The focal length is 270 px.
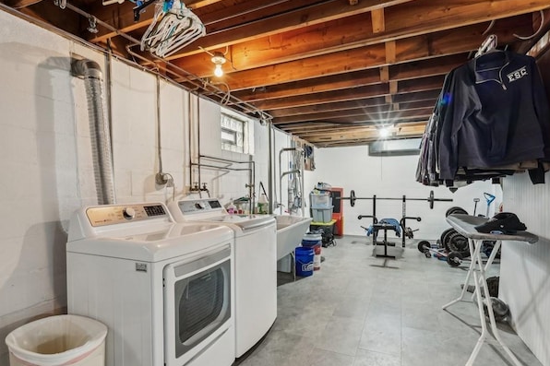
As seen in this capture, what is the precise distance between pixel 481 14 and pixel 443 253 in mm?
3755

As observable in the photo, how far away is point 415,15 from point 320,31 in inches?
27.2

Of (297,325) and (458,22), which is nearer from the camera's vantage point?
(458,22)

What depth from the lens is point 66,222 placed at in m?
1.76

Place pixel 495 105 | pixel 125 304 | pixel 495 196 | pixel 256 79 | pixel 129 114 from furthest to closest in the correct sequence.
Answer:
pixel 495 196 > pixel 256 79 > pixel 129 114 > pixel 495 105 > pixel 125 304

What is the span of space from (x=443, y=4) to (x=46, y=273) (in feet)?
10.1

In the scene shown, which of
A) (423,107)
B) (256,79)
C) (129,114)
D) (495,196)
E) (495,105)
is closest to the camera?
(495,105)

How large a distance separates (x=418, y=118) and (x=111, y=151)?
4.42 metres

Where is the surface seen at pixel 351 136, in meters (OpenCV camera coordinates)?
(1.67, -1.01, 5.92)

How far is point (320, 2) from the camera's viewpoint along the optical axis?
1741 mm

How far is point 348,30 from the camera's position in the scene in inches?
83.3

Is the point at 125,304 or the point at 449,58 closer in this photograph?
the point at 125,304

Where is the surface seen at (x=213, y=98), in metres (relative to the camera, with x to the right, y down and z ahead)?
(-0.76, -1.06, 3.42)

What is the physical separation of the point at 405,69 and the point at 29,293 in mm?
3482

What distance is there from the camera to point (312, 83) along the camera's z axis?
124 inches

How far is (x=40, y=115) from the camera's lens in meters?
1.66

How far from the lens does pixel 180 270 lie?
1.41 metres

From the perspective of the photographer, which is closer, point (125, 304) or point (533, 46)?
point (125, 304)

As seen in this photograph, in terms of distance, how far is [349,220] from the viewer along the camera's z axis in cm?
672

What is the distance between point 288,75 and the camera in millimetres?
2836

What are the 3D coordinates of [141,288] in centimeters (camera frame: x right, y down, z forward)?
(-65, 51, 133)

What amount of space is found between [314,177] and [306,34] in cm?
496

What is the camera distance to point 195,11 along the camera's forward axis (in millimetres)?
2033
